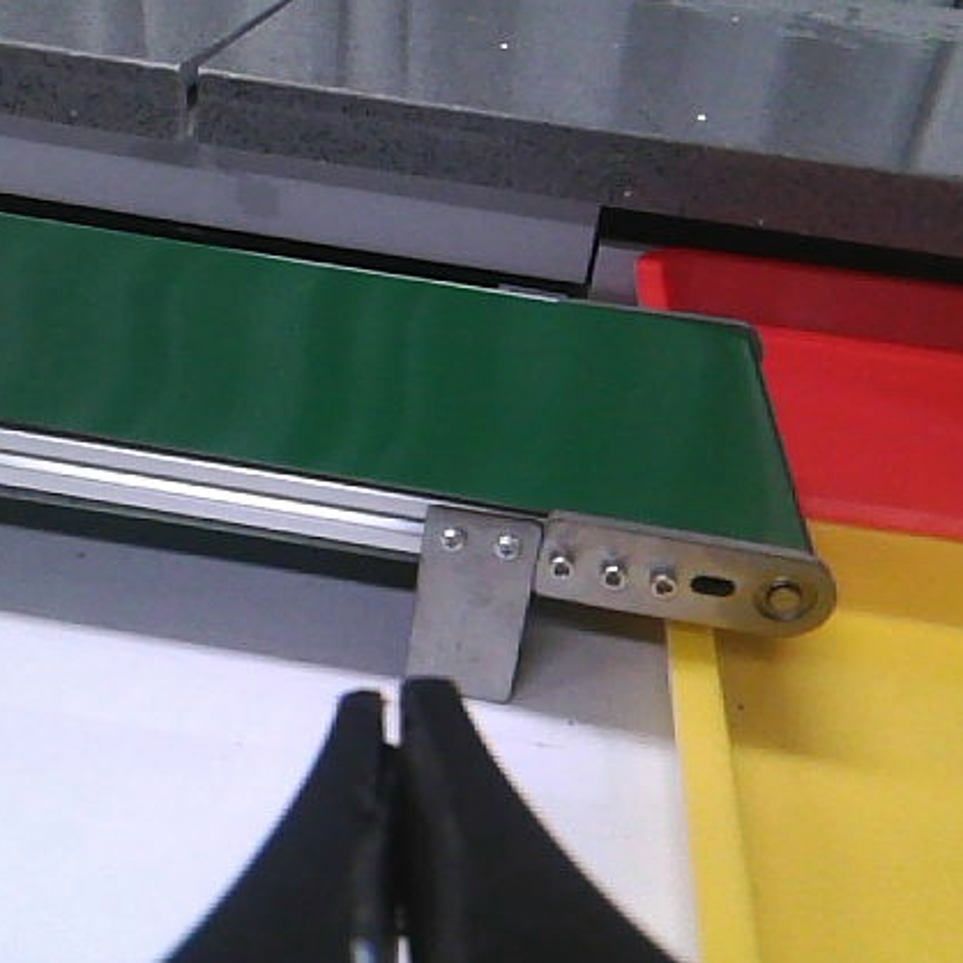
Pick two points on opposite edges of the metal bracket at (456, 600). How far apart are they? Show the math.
Actual span ≈ 3.2 cm
Edges: (418, 594), (527, 612)
Span in the image = sqrt((527 - 418)^2 + (612 - 594)^2) = 110 px
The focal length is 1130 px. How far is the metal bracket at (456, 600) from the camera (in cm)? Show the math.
Depth = focal length * actual span / span in the image = 1130 * 3.2 / 110 = 32.9 cm
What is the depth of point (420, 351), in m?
0.396
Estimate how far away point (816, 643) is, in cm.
38.5
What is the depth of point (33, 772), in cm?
31.3
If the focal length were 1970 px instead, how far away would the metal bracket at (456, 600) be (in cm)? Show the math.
Depth = focal length * actual span / span in the image = 1970 * 3.2 / 110 = 57.3 cm
